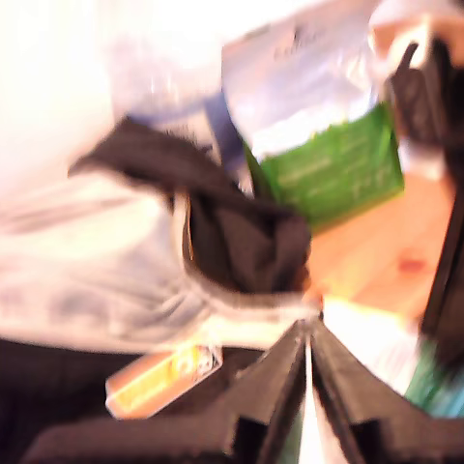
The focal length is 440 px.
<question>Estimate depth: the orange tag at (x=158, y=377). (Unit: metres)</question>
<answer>Estimated at 0.398m.</answer>
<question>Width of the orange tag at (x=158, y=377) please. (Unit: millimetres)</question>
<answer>Close to 48mm.</answer>
